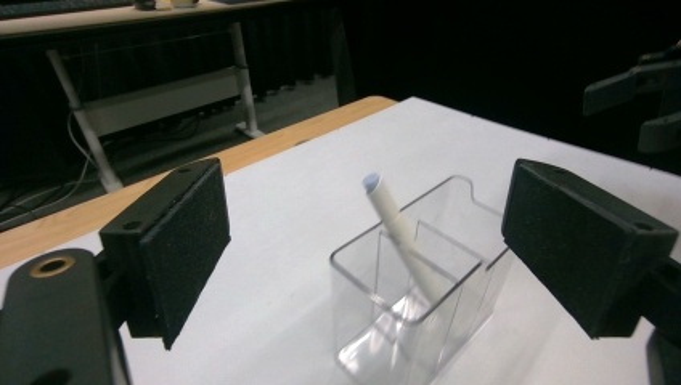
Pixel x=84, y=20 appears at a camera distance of one hundred one centimetres.
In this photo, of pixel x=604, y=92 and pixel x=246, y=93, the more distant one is pixel x=246, y=93.
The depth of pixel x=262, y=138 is fifty-nine centimetres.
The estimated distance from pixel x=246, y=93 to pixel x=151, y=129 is sixty-nine centimetres.
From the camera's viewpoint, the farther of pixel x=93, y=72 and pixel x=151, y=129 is pixel x=151, y=129.
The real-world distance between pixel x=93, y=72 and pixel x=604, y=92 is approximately two hundred three centimetres.
